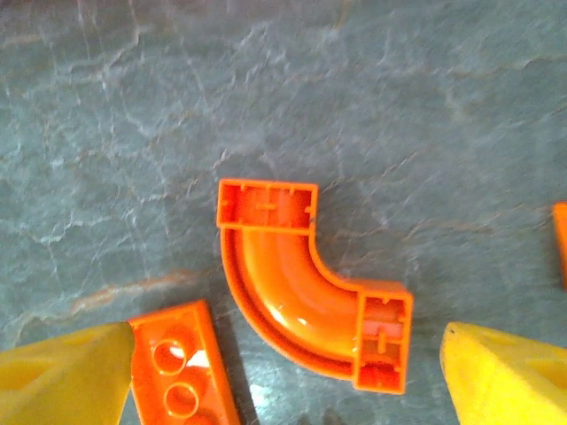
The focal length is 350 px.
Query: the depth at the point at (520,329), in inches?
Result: 4.7 in
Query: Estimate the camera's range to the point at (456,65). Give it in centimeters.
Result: 12.1 cm
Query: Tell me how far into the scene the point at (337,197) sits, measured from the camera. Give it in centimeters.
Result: 12.7 cm
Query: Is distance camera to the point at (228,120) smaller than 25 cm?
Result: yes
